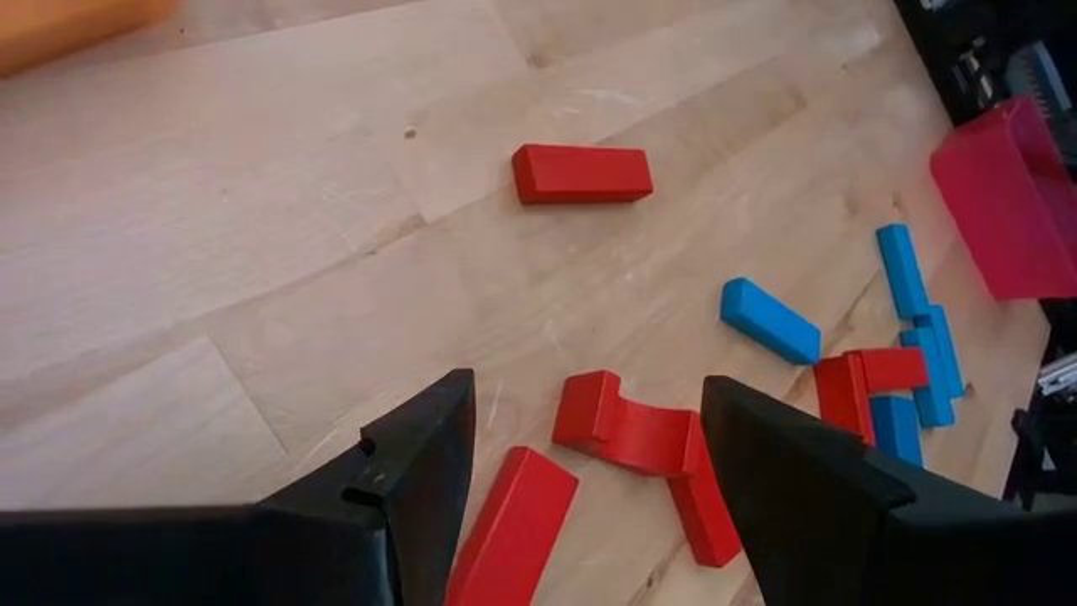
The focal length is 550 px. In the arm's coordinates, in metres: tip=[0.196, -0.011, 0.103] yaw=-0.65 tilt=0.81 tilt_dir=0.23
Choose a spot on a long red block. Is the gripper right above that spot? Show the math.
Long red block: at (510, 541)
Going straight down, the gripper lands at: (395, 421)
Offset right in the image ≈ 0.042 m
Offset up in the image ≈ -0.044 m
Image right, in the arm's axes = (cos(yaw), sin(yaw)) = (cos(-0.65), sin(-0.65)) = (0.796, -0.605)
Image up, in the arm's axes = (-sin(yaw), cos(yaw)) = (0.605, 0.796)
Move = offset right · image right + offset up · image up = 0.042 · (0.796, -0.605) + (-0.044) · (0.605, 0.796) = (0.007, -0.060) m
Target = tip + move = (0.196, -0.011) + (0.007, -0.060) = (0.203, -0.071) m
Distance to move = √(0.007² + (-0.060)²) = 0.060 m
Lined up (within 0.02 m)? 0.060 ≥ 0.02, so no
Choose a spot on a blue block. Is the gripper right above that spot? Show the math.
Blue block: at (758, 313)
Going straight down, the gripper lands at: (395, 421)
Offset right in the image ≈ 0.206 m
Offset up in the image ≈ 0.064 m
Image right, in the arm's axes = (cos(yaw), sin(yaw)) = (cos(-0.65), sin(-0.65)) = (0.796, -0.605)
Image up, in the arm's axes = (-sin(yaw), cos(yaw)) = (0.605, 0.796)
Move = offset right · image right + offset up · image up = 0.206 · (0.796, -0.605) + 0.064 · (0.605, 0.796) = (0.203, -0.074) m
Target = tip + move = (0.196, -0.011) + (0.203, -0.074) = (0.399, -0.085) m
Distance to move = √(0.203² + (-0.074)²) = 0.216 m
Lined up (within 0.02 m)? 0.216 ≥ 0.02, so no
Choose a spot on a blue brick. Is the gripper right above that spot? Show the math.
Blue brick: at (896, 426)
Going straight down, the gripper lands at: (395, 421)
Offset right in the image ≈ 0.311 m
Offset up in the image ≈ 0.000 m
Image right, in the arm's axes = (cos(yaw), sin(yaw)) = (cos(-0.65), sin(-0.65)) = (0.796, -0.605)
Image up, in the arm's axes = (-sin(yaw), cos(yaw)) = (0.605, 0.796)
Move = offset right · image right + offset up · image up = 0.311 · (0.796, -0.605) + 0.000 · (0.605, 0.796) = (0.248, -0.188) m
Target = tip + move = (0.196, -0.011) + (0.248, -0.188) = (0.444, -0.199) m
Distance to move = √(0.248² + (-0.188)²) = 0.311 m
Lined up (within 0.02 m)? 0.311 ≥ 0.02, so no
